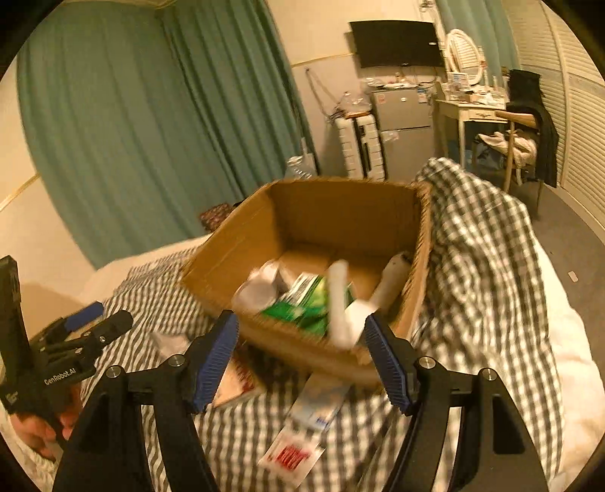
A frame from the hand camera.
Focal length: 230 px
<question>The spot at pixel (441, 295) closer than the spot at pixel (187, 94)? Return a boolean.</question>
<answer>true</answer>
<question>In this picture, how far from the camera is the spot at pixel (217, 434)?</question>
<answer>24.7 centimeters</answer>
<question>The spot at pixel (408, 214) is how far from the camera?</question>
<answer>29.8 centimeters</answer>
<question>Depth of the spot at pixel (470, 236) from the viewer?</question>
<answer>25.8 centimeters</answer>
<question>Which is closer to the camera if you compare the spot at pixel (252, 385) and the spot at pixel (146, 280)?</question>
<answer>the spot at pixel (252, 385)</answer>
